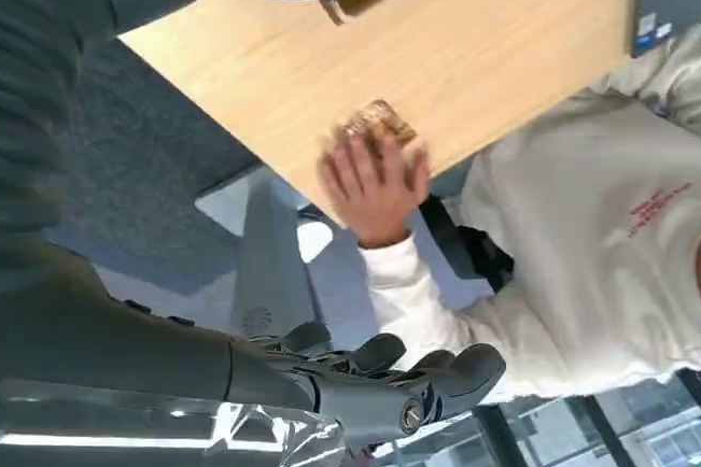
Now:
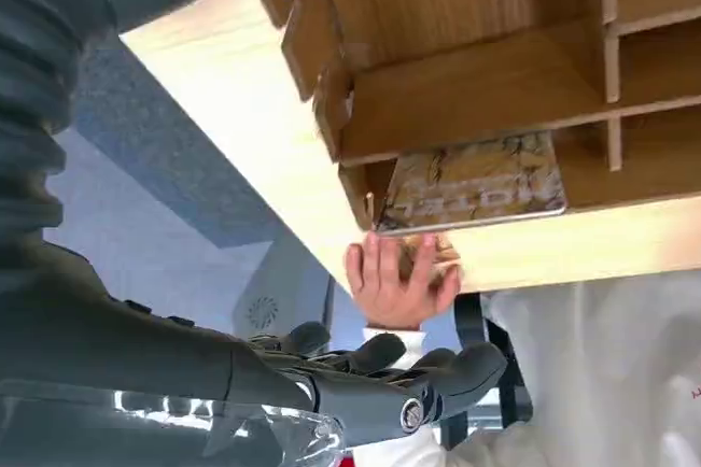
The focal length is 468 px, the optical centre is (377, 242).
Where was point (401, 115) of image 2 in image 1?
out of view
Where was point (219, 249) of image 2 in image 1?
[187, 297]
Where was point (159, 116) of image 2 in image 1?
[82, 182]
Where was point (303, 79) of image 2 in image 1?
out of view
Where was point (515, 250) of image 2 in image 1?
[458, 111]
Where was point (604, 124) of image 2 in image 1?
out of view
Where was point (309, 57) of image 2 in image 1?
out of view
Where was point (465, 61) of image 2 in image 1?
out of view
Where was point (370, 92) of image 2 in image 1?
out of view
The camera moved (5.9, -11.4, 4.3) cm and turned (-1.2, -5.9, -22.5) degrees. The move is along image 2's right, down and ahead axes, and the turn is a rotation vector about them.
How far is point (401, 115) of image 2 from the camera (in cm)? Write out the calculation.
Same point in image 1: out of view, so can't triangulate
Estimated depth: about 18.7 cm
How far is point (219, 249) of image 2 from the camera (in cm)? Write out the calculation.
Same point in image 1: (187, 297)
Lens distortion: small
With the camera's turn undone = (187, 297) rotated by (1.2, 5.9, 22.5) degrees = (236, 221)
Disparity in y = 221 - 249 = -28 px
Pixels from centre = 221 - 242 = -21 px
Depth = (focal length * move down - pixels from centre * move ahead) / disparity = (468 * (-11.4) - (-21) * 4.3) / (-28) = (-5335.2 - (-90.3)) / (-28) = -5244.9 / (-28) = 187.3 cm
